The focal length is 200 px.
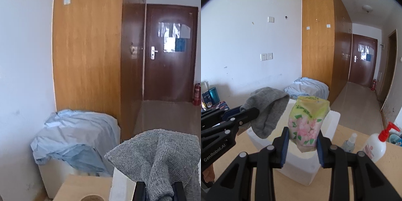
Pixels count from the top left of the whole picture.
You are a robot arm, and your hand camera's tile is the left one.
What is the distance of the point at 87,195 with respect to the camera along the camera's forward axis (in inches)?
16.74

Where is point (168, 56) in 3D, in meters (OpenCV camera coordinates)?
(1.306, -0.918, 3.711)

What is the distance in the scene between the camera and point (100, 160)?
48.34 inches

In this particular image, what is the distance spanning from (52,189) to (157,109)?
2.506 metres

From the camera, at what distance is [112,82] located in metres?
1.568

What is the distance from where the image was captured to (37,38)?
1401 mm

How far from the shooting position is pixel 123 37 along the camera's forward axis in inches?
62.80

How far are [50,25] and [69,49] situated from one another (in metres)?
0.277

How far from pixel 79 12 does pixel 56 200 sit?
143.0 centimetres

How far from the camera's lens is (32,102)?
1.390 metres

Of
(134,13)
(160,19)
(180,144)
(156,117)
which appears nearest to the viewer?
(180,144)

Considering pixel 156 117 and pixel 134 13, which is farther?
pixel 156 117

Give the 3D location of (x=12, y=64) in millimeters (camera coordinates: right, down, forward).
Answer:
(-570, -241, 1156)

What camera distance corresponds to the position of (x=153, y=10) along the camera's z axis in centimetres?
357.7

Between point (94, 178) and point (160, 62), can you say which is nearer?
point (94, 178)

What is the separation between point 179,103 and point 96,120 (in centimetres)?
273.4

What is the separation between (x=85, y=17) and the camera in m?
1.491
